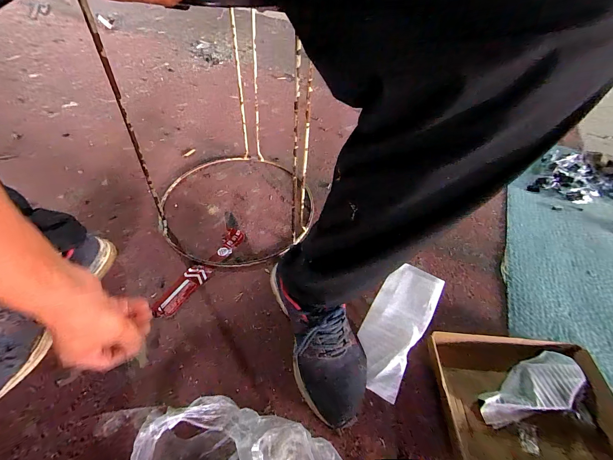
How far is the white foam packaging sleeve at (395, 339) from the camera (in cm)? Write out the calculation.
Edge pixels: (419, 269), (366, 388)
True span ≈ 21.3 cm
Apparent span = √((419 - 366)² + (388 - 269)²) = 130 px
Focal length ≈ 280 px
Distance from the camera = focal length · true span / apparent span = 280 · 21.3 / 130 = 45.9 cm
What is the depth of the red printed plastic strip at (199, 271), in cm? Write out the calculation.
Edge pixels: (235, 217), (155, 317)
True span ≈ 25.8 cm
Apparent span = √((235 - 155)² + (317 - 217)²) = 128 px
Distance from the camera = focal length · true span / apparent span = 280 · 25.8 / 128 = 56.4 cm
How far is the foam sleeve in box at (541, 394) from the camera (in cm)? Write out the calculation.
Edge pixels: (478, 396), (583, 396)
True span ≈ 16.7 cm
Apparent span = 583 - 478 = 105 px
Distance from the camera = focal length · true span / apparent span = 280 · 16.7 / 105 = 44.5 cm
